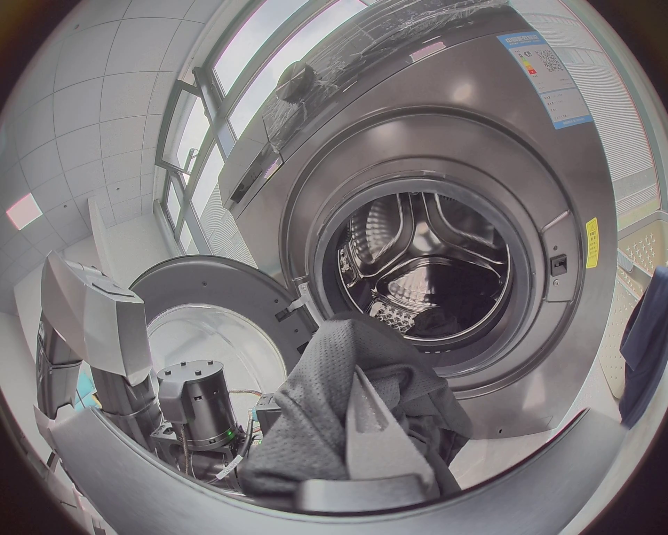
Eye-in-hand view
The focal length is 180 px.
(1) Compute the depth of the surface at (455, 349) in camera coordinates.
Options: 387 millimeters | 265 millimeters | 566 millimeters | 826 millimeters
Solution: 265 millimeters
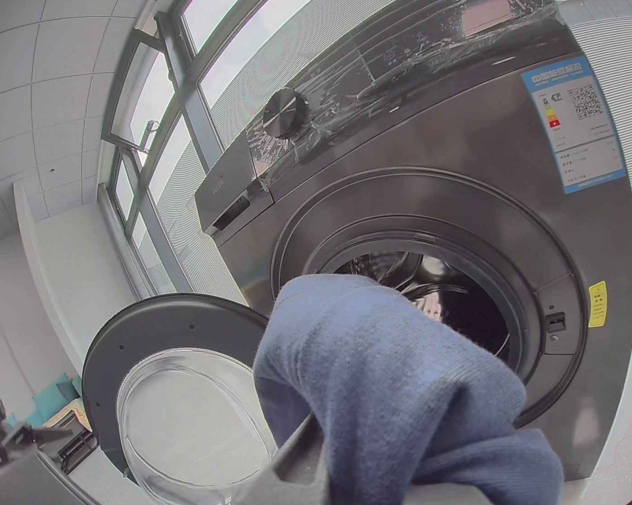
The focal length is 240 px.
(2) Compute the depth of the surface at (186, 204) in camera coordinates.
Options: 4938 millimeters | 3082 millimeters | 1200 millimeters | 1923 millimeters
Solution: 1923 millimeters
